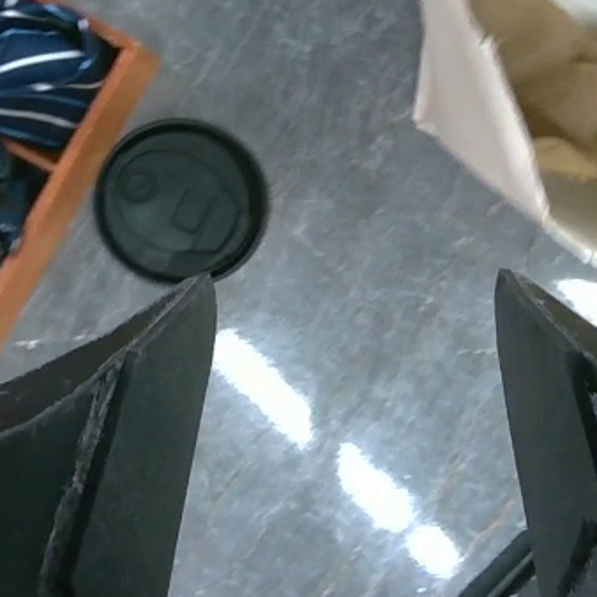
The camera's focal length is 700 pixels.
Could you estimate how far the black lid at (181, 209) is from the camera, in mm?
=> 347
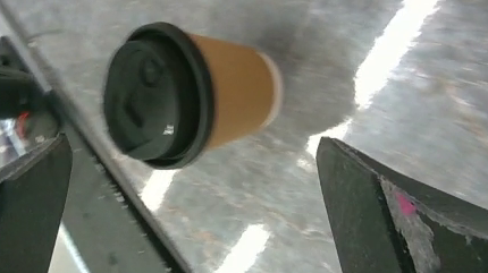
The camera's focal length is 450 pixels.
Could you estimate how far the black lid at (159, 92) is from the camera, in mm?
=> 248
